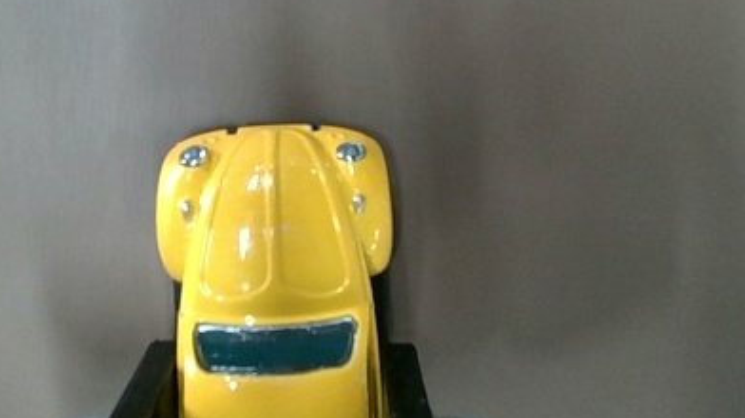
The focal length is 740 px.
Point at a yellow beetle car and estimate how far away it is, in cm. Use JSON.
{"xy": [272, 213], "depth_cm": 13.5}
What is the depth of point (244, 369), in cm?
12.8
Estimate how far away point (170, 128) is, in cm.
15.9
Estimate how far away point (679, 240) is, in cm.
16.5
